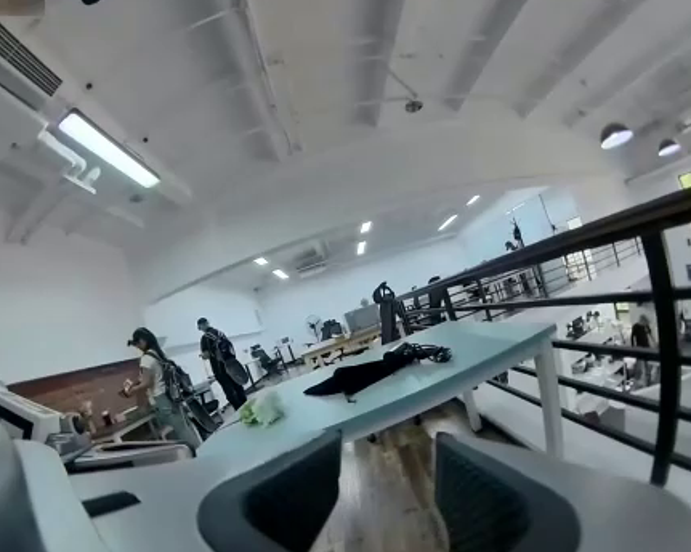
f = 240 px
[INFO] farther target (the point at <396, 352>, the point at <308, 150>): the point at <308, 150>
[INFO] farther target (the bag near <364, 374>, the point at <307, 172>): the point at <307, 172>
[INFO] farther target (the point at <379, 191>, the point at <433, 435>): the point at <379, 191>
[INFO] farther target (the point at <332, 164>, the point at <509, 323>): the point at <332, 164>
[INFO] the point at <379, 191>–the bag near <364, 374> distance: 3.07 m
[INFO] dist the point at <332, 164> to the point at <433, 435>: 3.51 m
